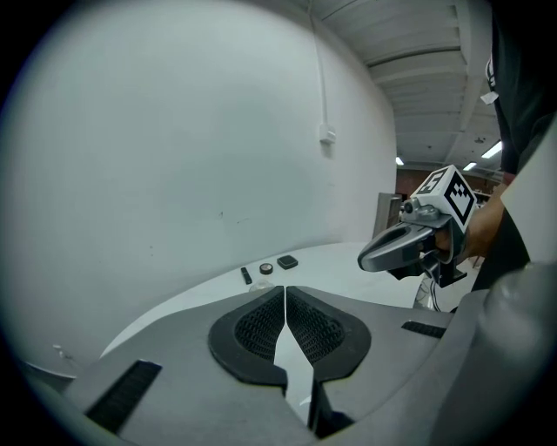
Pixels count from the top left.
Would you say the surface at [277, 119] is behind the surface at [233, 290], depth-wise, from the camera's view? Return a boolean.
True
Would you say the surface at [319, 277] is behind the surface at [265, 253], depth-wise, from the camera's view? Return a boolean.
False
Would you say the surface at [242, 258] is behind the surface at [280, 233], depth-wise, from the camera's view? Return a boolean.
False
